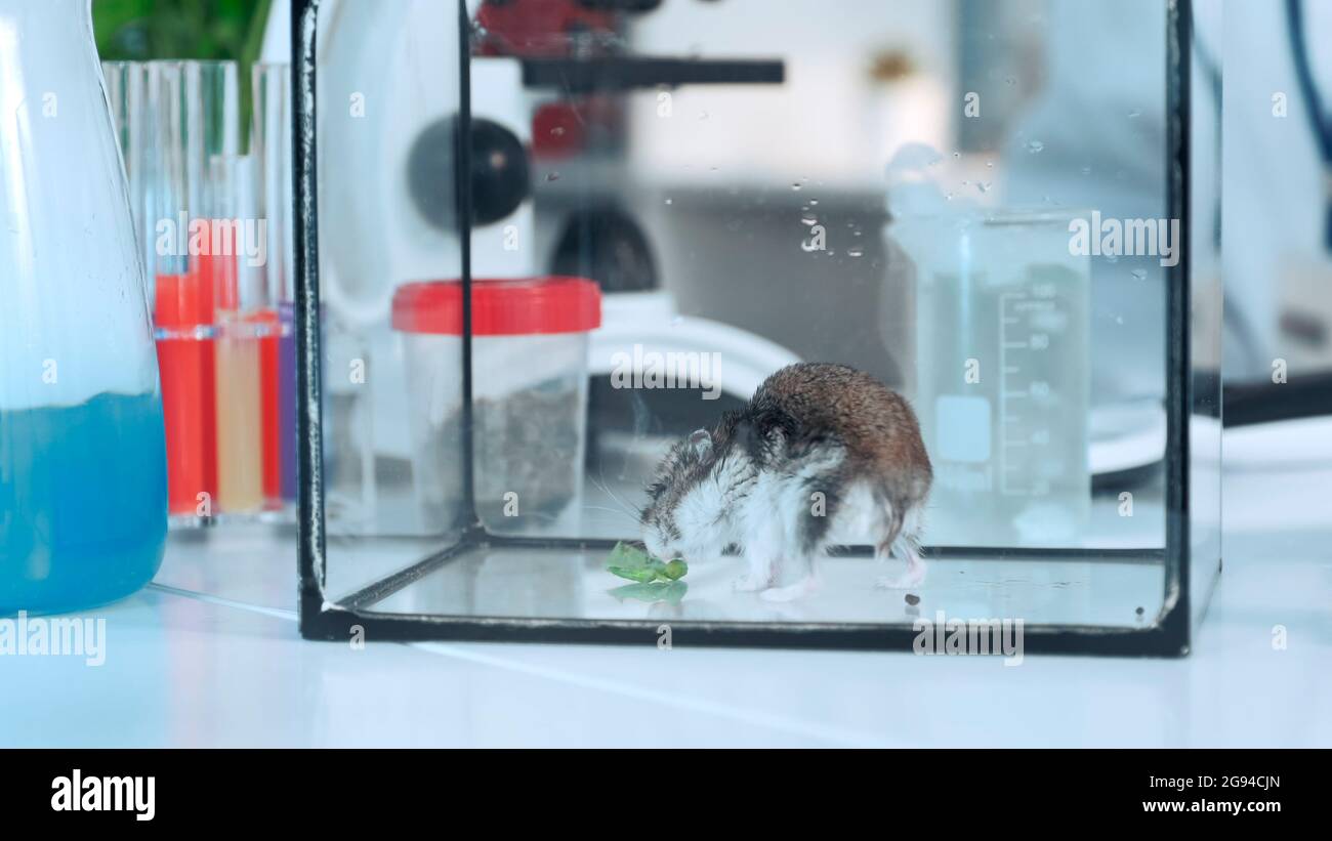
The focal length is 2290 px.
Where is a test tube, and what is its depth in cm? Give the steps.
Pixel: (188, 265)
Edge pixels: (188, 61), (188, 516)
Apparent size = 516 - 61 = 455 px
True size: about 14.6 cm
Distance = focal length * true size / apparent size = 2290 * 14.6 / 455 = 73.5 cm
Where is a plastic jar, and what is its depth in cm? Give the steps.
Pixel: (502, 396)
Edge pixels: (497, 530), (500, 283)
Apparent size = sqrt((500 - 497)^2 + (530 - 283)^2) = 247 px
True size: about 7.4 cm
Distance = focal length * true size / apparent size = 2290 * 7.4 / 247 = 68.6 cm
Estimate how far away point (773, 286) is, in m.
0.671
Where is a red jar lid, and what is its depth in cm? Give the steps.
Pixel: (500, 306)
Edge pixels: (393, 309), (598, 303)
Apparent size = sqrt((598 - 393)^2 + (309 - 303)^2) = 205 px
True size: about 6.2 cm
Distance = focal length * true size / apparent size = 2290 * 6.2 / 205 = 69.3 cm
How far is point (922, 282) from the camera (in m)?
0.649
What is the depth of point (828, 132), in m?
0.671
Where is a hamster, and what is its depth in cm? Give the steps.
Pixel: (795, 480)
Edge pixels: (643, 523), (923, 446)
Apparent size = sqrt((923 - 643)^2 + (523 - 446)^2) = 290 px
True size: about 7.7 cm
Distance = focal length * true size / apparent size = 2290 * 7.7 / 290 = 60.8 cm
